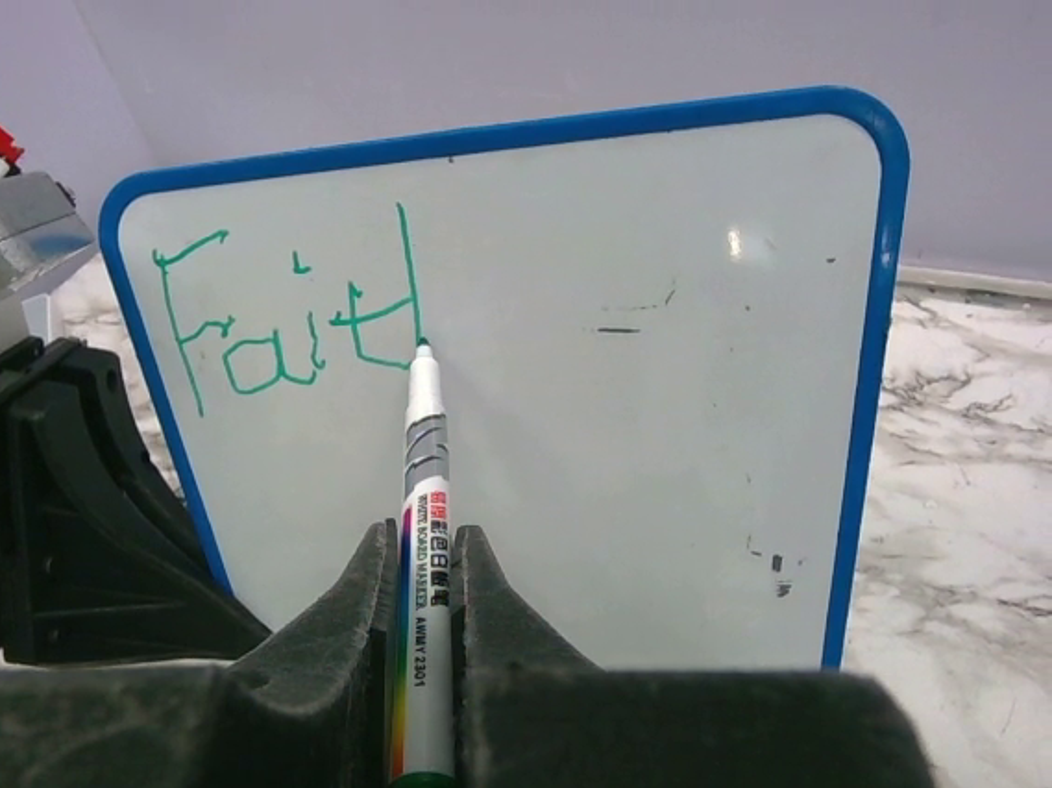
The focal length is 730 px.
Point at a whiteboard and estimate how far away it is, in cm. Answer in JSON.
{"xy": [648, 291], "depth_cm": 18.5}
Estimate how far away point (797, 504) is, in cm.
20.5
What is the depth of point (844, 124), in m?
0.16
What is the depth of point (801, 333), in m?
0.18
